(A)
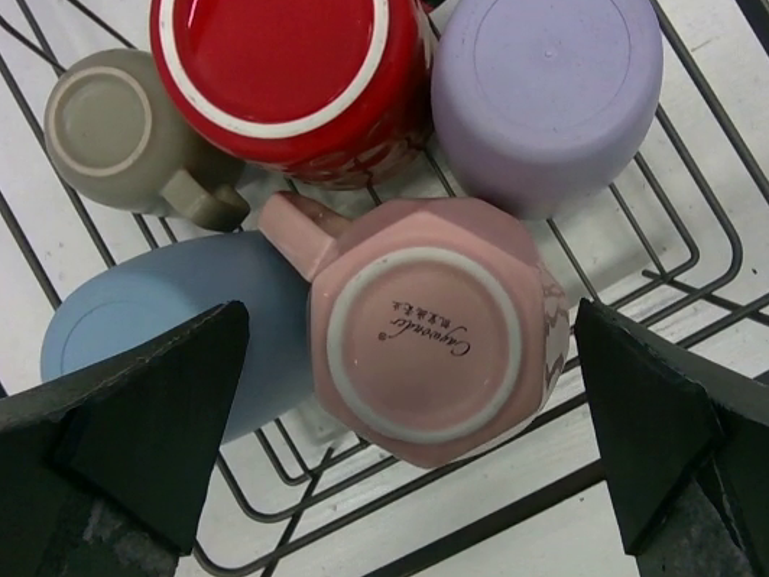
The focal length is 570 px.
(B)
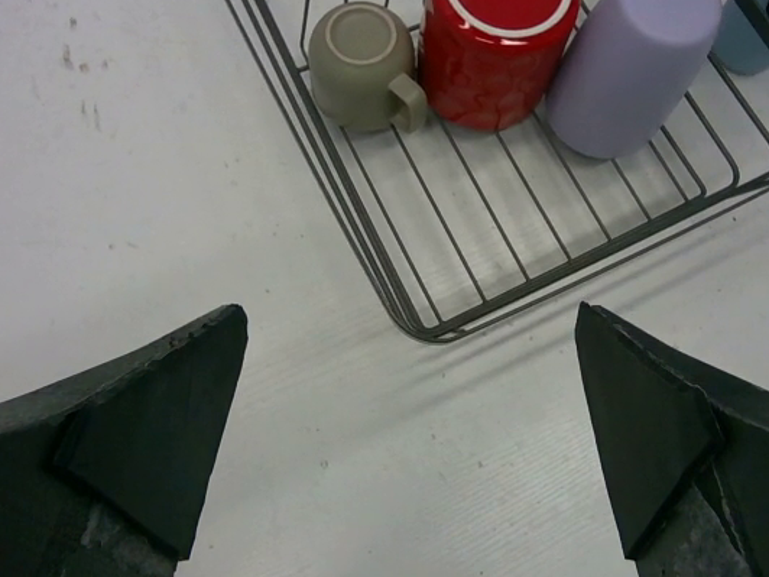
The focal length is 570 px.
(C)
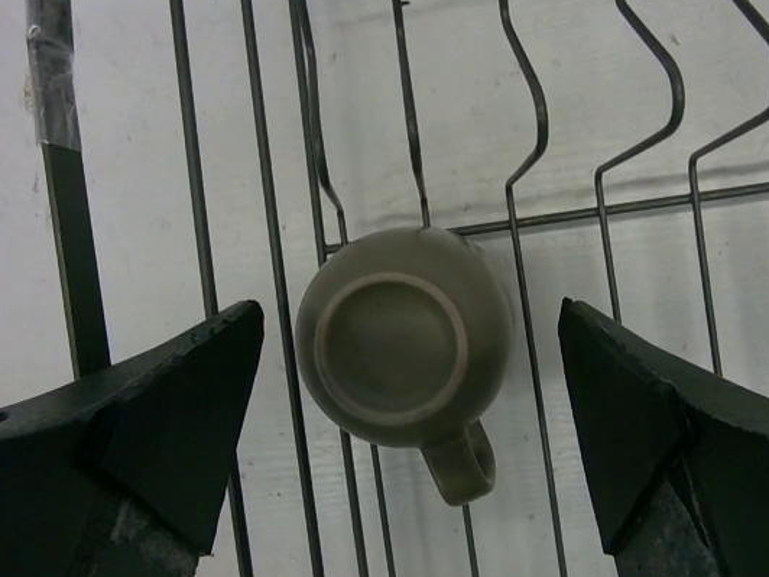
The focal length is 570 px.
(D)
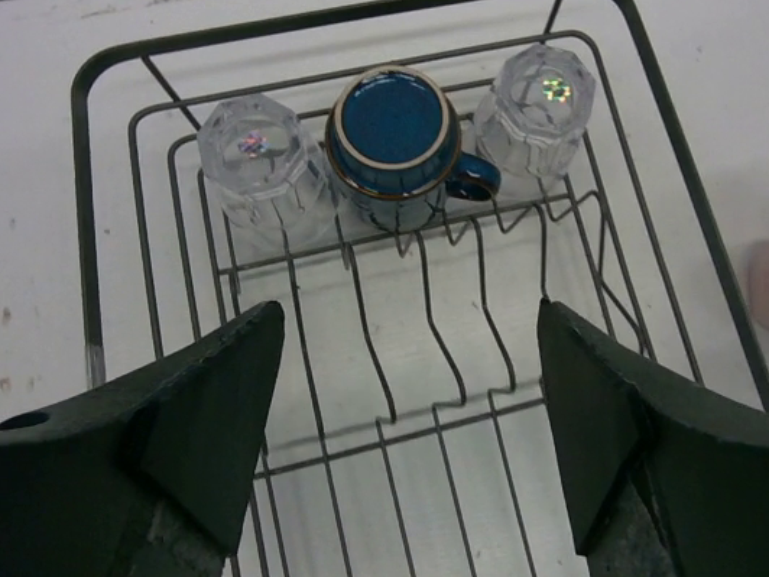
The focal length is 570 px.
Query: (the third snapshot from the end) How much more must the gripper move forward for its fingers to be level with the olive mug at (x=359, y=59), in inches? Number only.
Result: 8
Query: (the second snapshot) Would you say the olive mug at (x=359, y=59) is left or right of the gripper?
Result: left
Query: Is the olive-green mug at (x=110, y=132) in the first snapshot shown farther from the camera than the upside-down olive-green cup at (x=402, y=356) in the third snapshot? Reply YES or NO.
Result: YES
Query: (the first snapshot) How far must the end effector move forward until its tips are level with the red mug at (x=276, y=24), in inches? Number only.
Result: 3
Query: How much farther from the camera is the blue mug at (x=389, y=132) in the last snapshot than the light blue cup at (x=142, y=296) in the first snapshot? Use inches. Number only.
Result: 4
